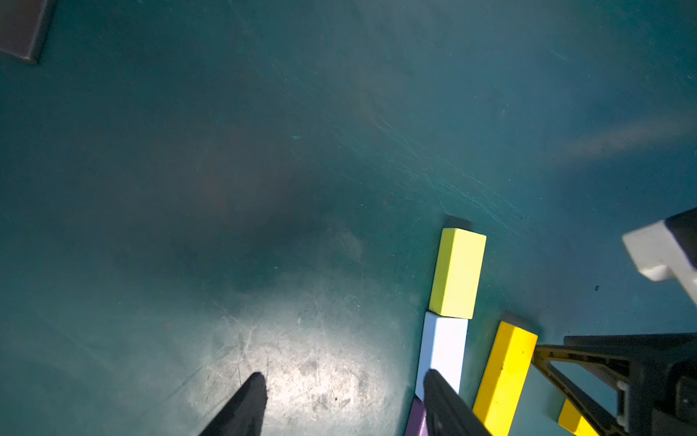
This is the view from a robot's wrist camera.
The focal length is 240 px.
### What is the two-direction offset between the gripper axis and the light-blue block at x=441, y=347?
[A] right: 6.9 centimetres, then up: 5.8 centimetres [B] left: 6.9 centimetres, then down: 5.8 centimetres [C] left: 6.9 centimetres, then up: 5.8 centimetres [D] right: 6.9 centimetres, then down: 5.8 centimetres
D

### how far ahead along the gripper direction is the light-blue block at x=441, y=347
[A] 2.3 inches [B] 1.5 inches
A

